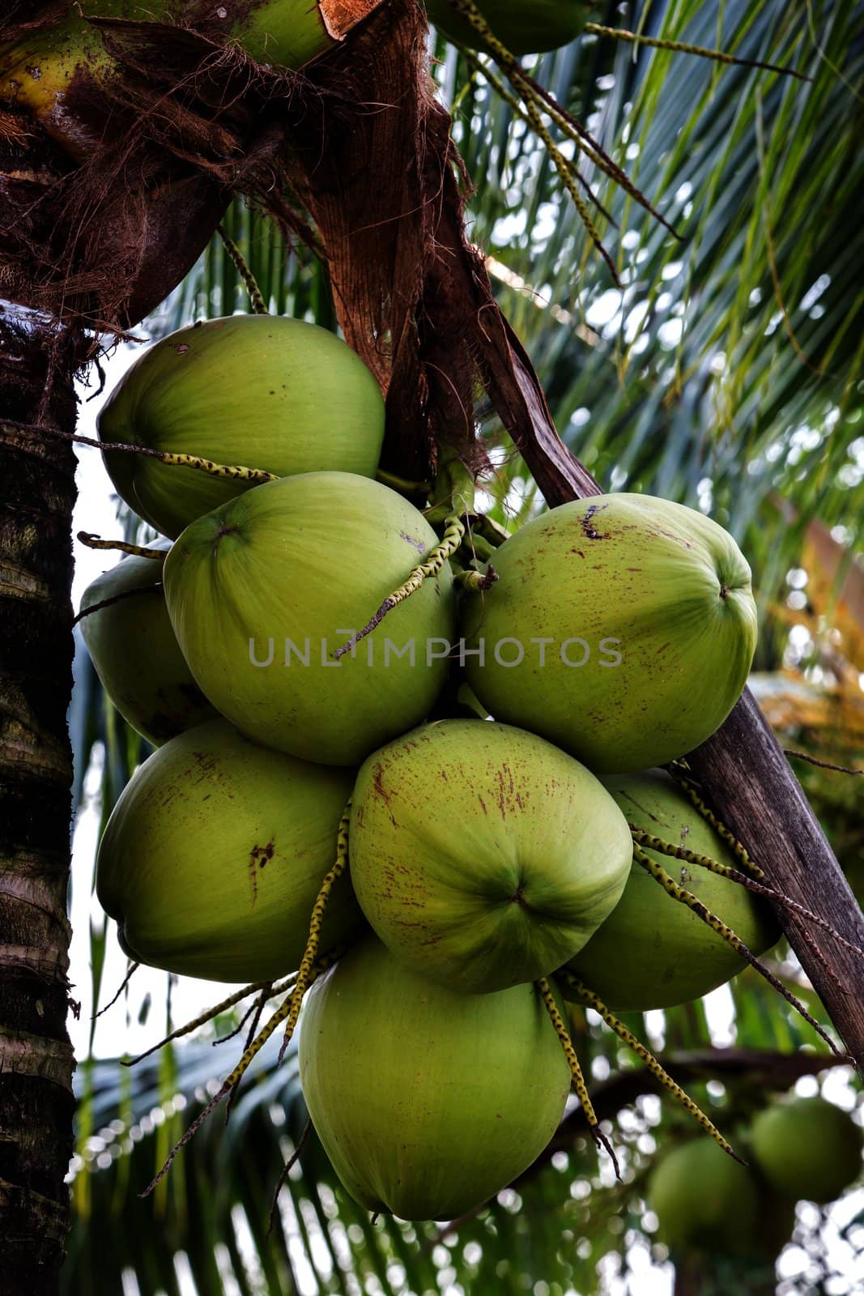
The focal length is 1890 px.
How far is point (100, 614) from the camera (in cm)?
152.4
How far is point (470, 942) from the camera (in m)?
1.245
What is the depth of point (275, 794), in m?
1.343
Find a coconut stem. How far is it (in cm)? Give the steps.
Pixel: (159, 455)
Edge pixels: (4, 421), (276, 479)
Span in pixels = √((276 − 4)² + (479 − 421)²) = 278 px
Physical span ≈ 20.1 cm
Distance from the camera = focal length × physical span ÷ span in pixels = 1890 × 20.1 ÷ 278 = 136.7 cm
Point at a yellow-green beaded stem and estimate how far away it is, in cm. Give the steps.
Pixel: (317, 927)
Edge pixels: (278, 1059), (349, 797)
Span in pixels = √((349 − 278)² + (1059 − 797)²) = 271 px
Physical span ≈ 18.2 cm
Distance from the camera = focal length × physical span ÷ span in pixels = 1890 × 18.2 ÷ 271 = 126.9 cm
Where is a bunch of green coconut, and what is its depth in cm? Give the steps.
Pixel: (406, 756)
Edge pixels: (211, 321), (561, 1112)
Span in pixels = √((561 − 211)² + (1112 − 321)²) = 865 px
Physical span ≈ 60.5 cm
Distance from the camera = focal length × physical span ÷ span in pixels = 1890 × 60.5 ÷ 865 = 132.2 cm
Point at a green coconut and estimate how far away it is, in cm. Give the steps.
Pixel: (615, 632)
Edge pixels: (466, 662), (753, 600)
Span in pixels = √((753 − 466)² + (662 − 600)²) = 294 px
Physical span ≈ 20.5 cm
Distance from the camera = focal length × physical span ÷ span in pixels = 1890 × 20.5 ÷ 294 = 131.8 cm
